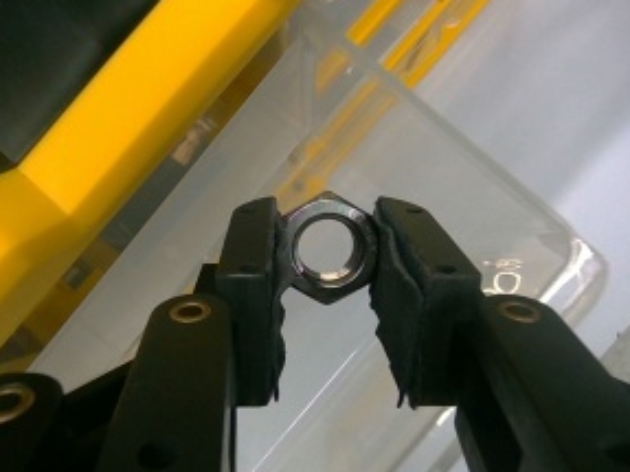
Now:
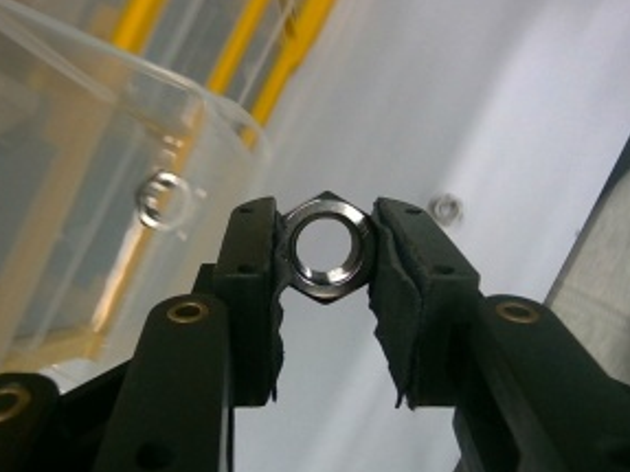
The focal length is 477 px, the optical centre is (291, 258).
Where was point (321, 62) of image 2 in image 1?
[421, 102]
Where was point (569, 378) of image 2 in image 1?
on the gripper
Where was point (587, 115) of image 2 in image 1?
out of view
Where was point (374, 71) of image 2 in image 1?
[470, 126]
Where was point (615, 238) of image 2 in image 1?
out of view
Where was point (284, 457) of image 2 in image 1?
out of view
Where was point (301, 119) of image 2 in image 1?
[387, 153]
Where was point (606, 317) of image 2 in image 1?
hidden
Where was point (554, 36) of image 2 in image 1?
out of view
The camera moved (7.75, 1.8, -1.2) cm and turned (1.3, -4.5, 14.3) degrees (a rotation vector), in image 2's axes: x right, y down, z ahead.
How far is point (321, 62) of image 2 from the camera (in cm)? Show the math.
Match in image 1: (421, 102)
Lens distortion: small
Without the rotation = (421, 102) rotated by (-1.3, 4.5, -14.3) degrees = (418, 78)
Disparity in x = 418 − 321 = 97 px
Pixels from centre = 418 − 291 = 127 px
Depth = (focal length × move right − pixels from centre × move ahead) ÷ disparity = (477 × 7.75 − 127 × (-1.2)) ÷ 97 = (3696.75 − (-152.4)) ÷ 97 = 3849.15 ÷ 97 = 39.7 cm
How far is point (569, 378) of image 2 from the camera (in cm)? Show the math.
Match in image 1: it moves with the camera, so can't triangulate
Depth ≈ 5.9 cm
